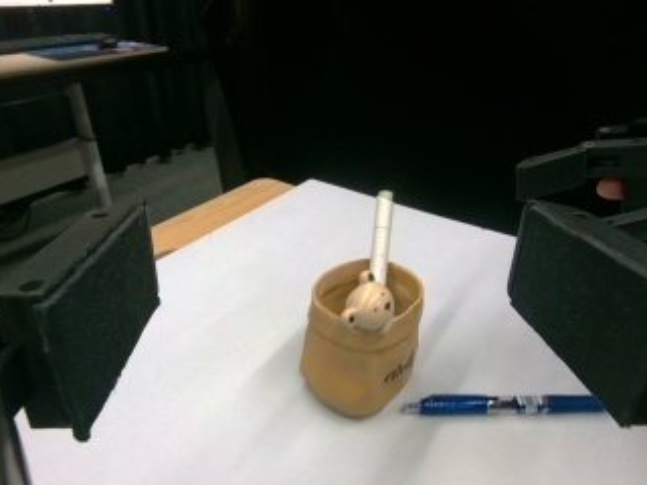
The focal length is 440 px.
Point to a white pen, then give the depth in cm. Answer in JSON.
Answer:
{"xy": [381, 235], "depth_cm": 31.1}

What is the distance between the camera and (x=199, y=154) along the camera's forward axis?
266.9 cm

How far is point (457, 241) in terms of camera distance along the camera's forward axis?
0.50 meters

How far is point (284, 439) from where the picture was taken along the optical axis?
0.916 feet

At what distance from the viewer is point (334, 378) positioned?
0.28 m

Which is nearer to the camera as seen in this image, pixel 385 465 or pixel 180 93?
pixel 385 465

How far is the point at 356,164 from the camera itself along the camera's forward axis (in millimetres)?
1183

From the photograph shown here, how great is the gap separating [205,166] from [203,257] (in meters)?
2.15

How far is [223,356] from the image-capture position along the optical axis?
1.114ft

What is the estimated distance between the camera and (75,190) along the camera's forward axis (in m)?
2.19

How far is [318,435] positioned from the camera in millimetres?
283

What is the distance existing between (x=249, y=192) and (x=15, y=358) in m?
0.59

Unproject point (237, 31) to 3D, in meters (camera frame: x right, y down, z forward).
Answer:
(-0.270, -0.662, 1.353)

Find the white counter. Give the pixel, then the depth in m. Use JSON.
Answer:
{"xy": [239, 334], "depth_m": 0.363}

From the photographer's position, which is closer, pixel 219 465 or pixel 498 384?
pixel 219 465

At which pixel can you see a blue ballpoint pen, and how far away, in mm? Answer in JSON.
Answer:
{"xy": [504, 403], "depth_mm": 300}

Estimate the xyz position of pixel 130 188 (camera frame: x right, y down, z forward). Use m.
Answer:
(-0.996, -0.277, 2.203)

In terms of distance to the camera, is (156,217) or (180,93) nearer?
(156,217)

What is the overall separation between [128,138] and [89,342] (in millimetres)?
2531

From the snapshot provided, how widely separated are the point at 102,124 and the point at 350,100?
160.3 centimetres
